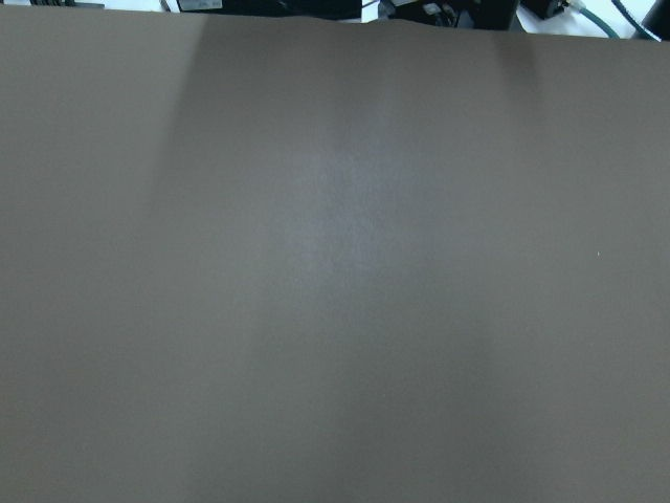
Prompt: Between the point at 269,49 and the point at 92,44, what's the distance? I need it in centimeters.
Response: 17.5

Prompt: Between the point at 137,486 and the point at 299,389, what's the distance? I need it in centimeters.
Response: 12.1

Prompt: Between the point at 392,451 and the point at 193,457, what's the distance? I need it in centimeters.
Response: 13.3

Prompt: How far is the point at 92,44 from me, looking through this camera? I need it in centimeters.
Response: 47.4

Prompt: Hey, which is nearer the camera, the point at 392,451 or the point at 269,49?
Response: point at 392,451

